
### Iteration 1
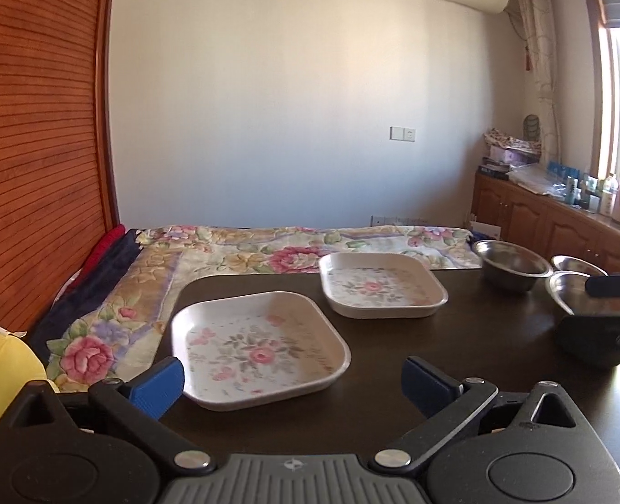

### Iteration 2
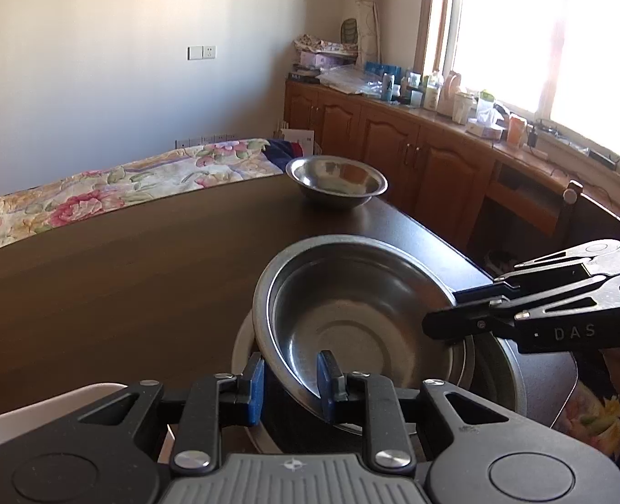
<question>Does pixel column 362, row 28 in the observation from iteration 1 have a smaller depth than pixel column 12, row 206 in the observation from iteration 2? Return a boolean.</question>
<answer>False</answer>
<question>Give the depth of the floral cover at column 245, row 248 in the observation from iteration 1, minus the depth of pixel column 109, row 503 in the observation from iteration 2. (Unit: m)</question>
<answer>1.23</answer>
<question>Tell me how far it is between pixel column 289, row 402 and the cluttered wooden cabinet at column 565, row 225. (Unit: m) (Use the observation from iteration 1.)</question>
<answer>1.72</answer>
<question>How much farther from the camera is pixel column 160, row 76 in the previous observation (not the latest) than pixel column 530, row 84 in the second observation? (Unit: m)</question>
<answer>0.47</answer>
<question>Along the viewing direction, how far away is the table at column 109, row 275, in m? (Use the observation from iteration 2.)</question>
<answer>0.29</answer>
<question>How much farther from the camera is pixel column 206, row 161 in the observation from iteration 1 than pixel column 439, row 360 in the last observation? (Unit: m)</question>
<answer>1.80</answer>
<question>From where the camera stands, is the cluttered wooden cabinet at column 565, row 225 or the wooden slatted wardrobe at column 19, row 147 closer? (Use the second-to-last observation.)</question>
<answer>wooden slatted wardrobe</answer>
